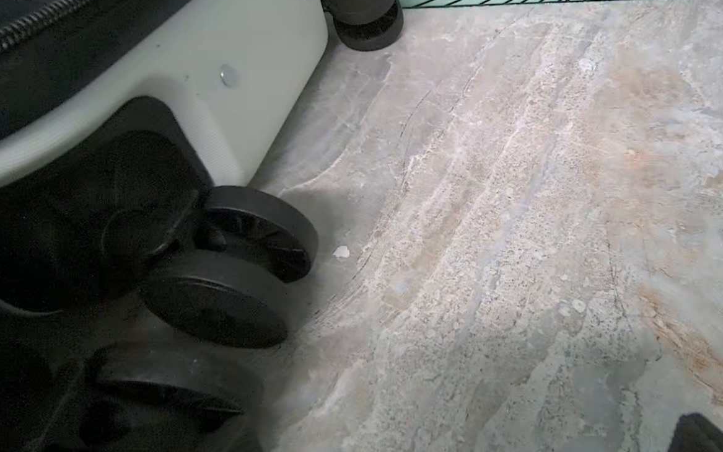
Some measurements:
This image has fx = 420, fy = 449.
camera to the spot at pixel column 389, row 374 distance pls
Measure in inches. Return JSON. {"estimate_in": 7.3}
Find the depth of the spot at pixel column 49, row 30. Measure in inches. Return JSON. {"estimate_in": 6.1}
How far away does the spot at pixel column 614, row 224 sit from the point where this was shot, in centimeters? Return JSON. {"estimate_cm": 20.3}
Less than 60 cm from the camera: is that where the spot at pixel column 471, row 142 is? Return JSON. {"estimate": true}
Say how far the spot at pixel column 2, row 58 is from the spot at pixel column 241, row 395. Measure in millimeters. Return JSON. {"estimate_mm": 122}
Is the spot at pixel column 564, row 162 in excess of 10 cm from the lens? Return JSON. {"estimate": true}
